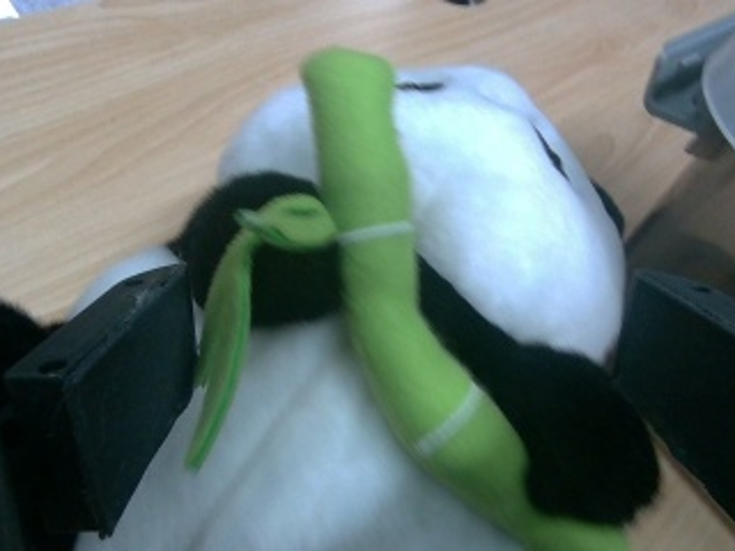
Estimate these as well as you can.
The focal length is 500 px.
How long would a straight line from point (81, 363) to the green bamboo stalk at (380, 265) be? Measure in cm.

Looks like 5.0 cm.

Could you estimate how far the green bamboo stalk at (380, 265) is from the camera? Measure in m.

The green bamboo stalk at (380, 265) sits about 0.091 m away.

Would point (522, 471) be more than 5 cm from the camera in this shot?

yes

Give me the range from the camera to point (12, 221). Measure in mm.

Close to 216 mm.

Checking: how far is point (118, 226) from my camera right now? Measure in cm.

Roughly 22.3 cm from the viewpoint.

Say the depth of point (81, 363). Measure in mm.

The camera is 61 mm from point (81, 363).

